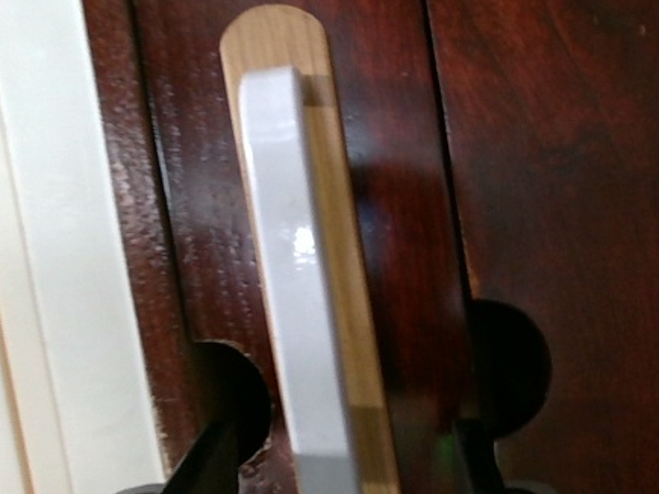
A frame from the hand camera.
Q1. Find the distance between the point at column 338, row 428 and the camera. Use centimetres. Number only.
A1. 14

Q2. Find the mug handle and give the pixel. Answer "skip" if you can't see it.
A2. skip

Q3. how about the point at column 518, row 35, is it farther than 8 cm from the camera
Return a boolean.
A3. True

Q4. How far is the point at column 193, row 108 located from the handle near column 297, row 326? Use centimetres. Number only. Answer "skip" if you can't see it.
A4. 7

